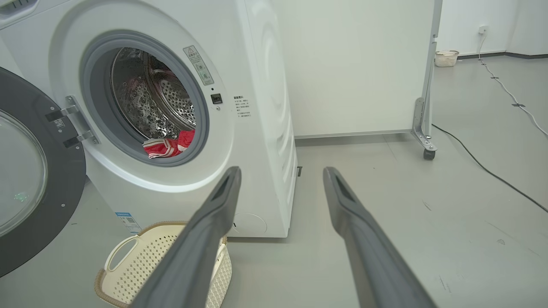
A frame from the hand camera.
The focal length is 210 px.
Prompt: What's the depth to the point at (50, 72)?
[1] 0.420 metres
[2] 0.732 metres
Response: 1

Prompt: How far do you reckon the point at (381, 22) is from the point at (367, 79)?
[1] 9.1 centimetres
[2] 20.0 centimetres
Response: 2

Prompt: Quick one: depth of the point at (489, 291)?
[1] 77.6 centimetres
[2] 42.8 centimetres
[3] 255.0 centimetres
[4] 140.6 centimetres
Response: 2

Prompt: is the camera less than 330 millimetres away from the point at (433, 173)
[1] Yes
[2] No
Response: 2

